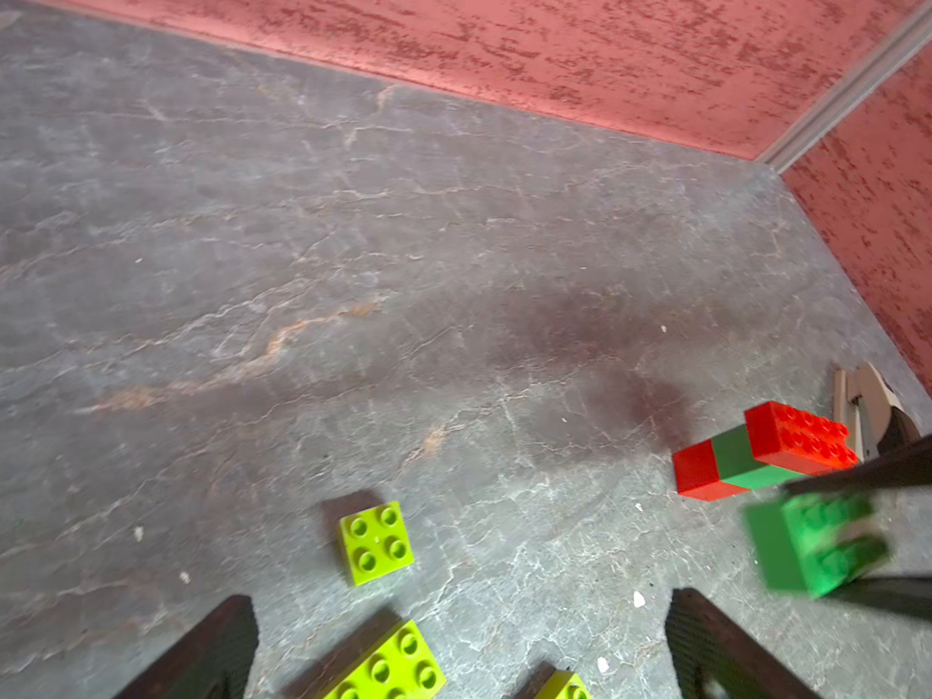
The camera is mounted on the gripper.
Question: What side-to-side motion aligns the claw with the lime oblong brick near (369,691)? Answer in a sentence.
Answer: The left/right displacement of the lime oblong brick near (369,691) relative to the tool tip is 4.2 cm to the left.

Question: quick one: wrist camera frame, up or down for the fingers to point at the lime oblong brick near (369,691)
Answer in a sentence.
Answer: Seen from the hand camera, aiming at the lime oblong brick near (369,691) calls for a shift down.

Question: Give me the range from the camera to the lime oblong brick near (369,691). Answer in a sentence.
Answer: Measured from the camera, the lime oblong brick near (369,691) is 18.9 cm away.

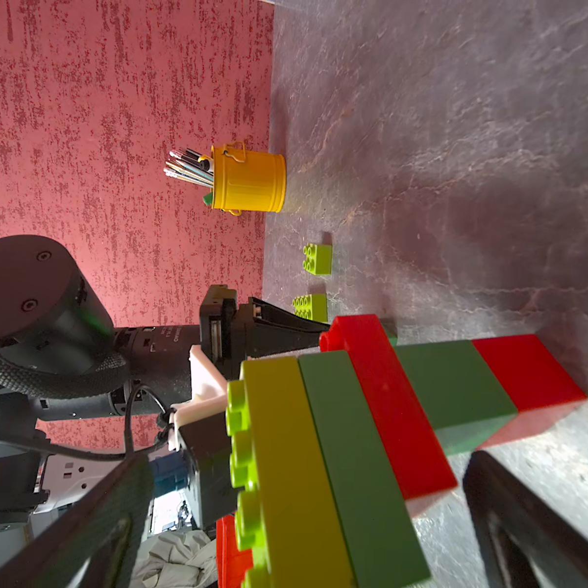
Question: What side-to-side motion aligns the claw with the green-and-red stem near (453,388)? Answer in a sentence.
Answer: The left/right displacement of the green-and-red stem near (453,388) relative to the tool tip is 5.6 cm to the right.

Question: Give me the range from the camera to the green-and-red stem near (453,388). Answer in a sentence.
Answer: Measured from the camera, the green-and-red stem near (453,388) is 12.4 cm away.

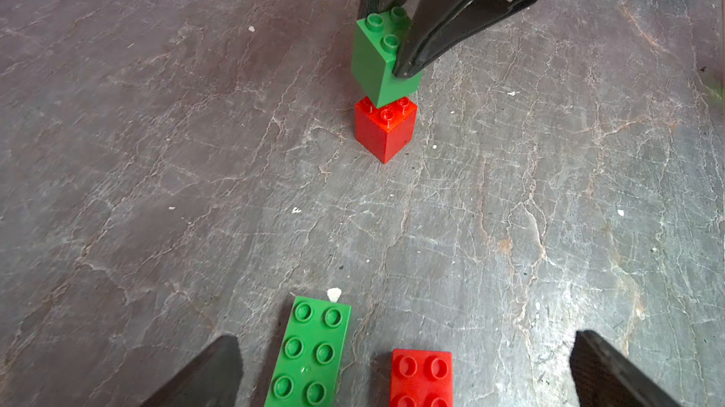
Question: What side-to-side motion aligns the claw with the green oblong brick near (303,380)? Answer in a sentence.
Answer: The left/right displacement of the green oblong brick near (303,380) relative to the tool tip is 5.1 cm to the left.

Question: Give me the range from the camera to the green oblong brick near (303,380). Answer in a sentence.
Answer: Measured from the camera, the green oblong brick near (303,380) is 16.8 cm away.

